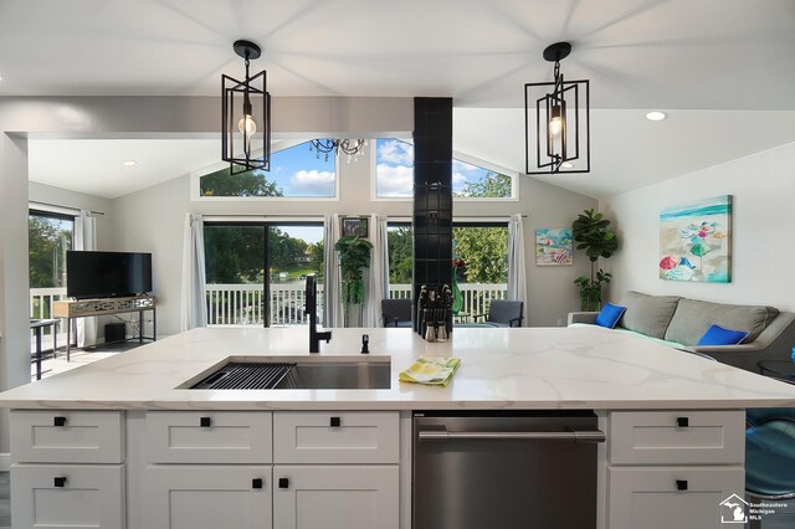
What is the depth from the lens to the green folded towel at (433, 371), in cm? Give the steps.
Opposite edges: (400, 372), (455, 373)
Real size parallel to the image plane ≈ 20.9 cm
Size in the image = √((455 − 400)² + (373 − 372)²) = 55 px
Focal length ≈ 370 px
Depth = focal length × real size / size in the image = 370 × 20.9 / 55 = 140.6 cm
